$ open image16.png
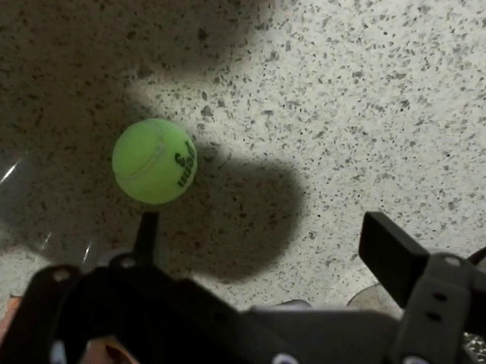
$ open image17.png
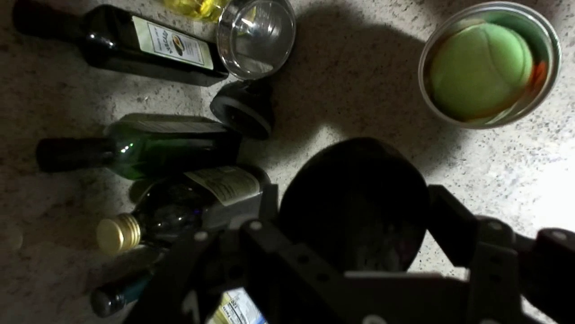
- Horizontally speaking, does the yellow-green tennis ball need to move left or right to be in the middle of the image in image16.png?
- Right.
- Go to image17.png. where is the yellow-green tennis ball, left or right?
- Right.
